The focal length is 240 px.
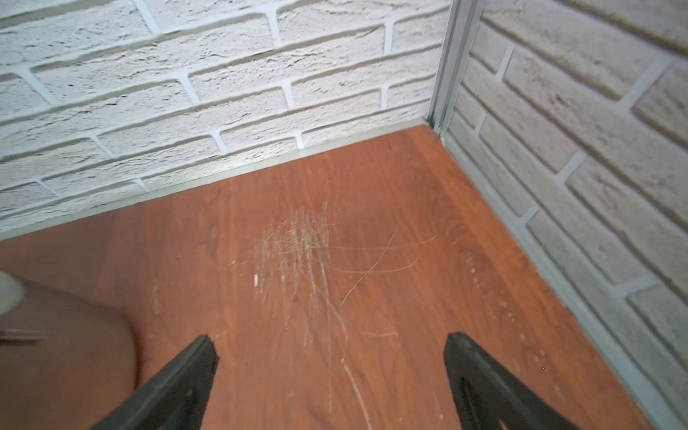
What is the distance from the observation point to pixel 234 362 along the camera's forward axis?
267 mm

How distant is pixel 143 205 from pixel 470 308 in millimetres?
519

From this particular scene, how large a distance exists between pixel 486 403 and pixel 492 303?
242 mm

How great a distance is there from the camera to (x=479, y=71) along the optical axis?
359mm

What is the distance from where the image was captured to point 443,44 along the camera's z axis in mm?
383

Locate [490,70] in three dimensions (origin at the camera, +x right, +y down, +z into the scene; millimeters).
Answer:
(222, -188, 341)

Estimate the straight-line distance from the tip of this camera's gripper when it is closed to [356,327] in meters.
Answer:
0.193

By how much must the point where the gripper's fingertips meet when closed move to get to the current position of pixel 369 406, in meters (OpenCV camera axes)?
(0.034, 0.124, 0.138)

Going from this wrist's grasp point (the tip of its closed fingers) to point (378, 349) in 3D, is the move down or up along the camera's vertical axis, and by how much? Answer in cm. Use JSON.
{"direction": "down", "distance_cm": 8.7}

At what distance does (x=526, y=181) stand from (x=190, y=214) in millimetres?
508

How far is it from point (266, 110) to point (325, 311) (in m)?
0.328

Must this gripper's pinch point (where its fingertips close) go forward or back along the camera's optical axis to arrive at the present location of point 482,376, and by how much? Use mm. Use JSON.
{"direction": "back", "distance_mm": 23}

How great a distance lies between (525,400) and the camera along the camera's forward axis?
6.3cm

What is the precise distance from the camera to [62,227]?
416mm

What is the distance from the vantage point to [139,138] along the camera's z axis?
0.389 meters

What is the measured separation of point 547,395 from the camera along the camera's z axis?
22.3cm

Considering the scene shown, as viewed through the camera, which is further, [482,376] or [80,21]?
[80,21]

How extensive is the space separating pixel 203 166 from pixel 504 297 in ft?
1.657

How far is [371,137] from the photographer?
43.8 cm

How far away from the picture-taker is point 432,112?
18.01 inches

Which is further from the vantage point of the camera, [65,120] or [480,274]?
[65,120]

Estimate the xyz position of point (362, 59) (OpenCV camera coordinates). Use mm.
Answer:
(47, -234, 396)

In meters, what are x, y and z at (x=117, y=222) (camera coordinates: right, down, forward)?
(-0.366, 0.016, 0.407)

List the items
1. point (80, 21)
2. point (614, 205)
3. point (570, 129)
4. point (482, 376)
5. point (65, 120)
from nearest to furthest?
point (482, 376) < point (614, 205) < point (570, 129) < point (80, 21) < point (65, 120)

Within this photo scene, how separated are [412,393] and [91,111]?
1.749ft

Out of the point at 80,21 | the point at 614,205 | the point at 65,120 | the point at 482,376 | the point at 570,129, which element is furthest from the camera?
the point at 65,120

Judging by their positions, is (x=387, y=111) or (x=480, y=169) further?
(x=387, y=111)
